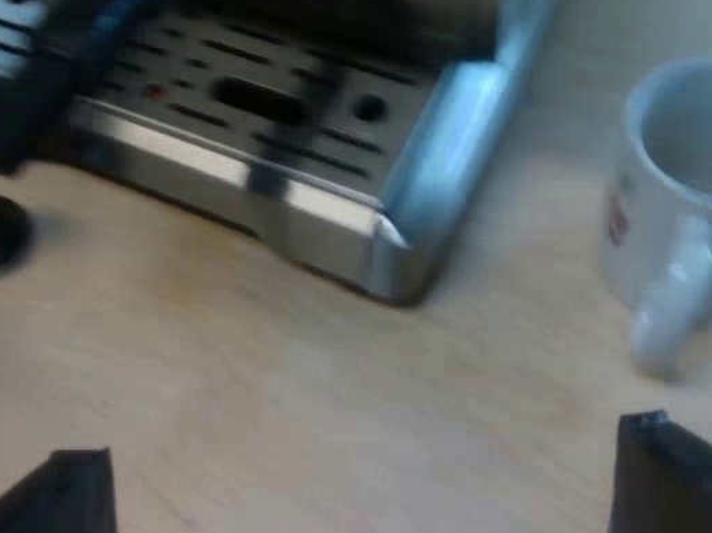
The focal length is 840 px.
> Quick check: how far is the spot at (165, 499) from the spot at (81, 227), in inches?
approx 6.7 in
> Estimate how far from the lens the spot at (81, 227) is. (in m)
The spot at (81, 227) sits about 0.476 m away.
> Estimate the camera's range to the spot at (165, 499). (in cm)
About 38.7 cm from the camera.
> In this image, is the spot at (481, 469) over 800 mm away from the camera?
No
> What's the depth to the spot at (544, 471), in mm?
It's about 386 mm away.
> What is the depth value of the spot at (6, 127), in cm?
Around 36.1 cm.
